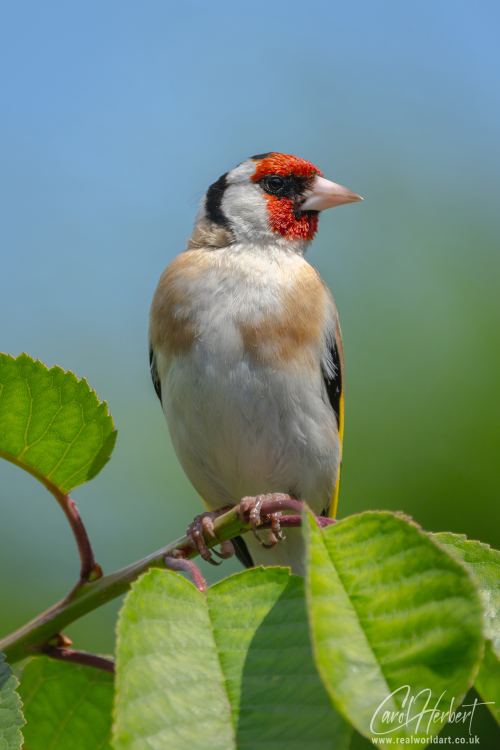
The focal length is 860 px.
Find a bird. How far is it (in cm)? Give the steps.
Location: (253, 352)
Opposite edges: (253, 157), (253, 565)
Size in pixels = 565 - 157 = 408 px
Real size: about 10.3 cm
Distance = focal length * real size / size in pixels = 860 * 10.3 / 408 = 21.7 cm
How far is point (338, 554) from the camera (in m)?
0.12
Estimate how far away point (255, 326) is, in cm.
20.7
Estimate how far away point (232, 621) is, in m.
0.12
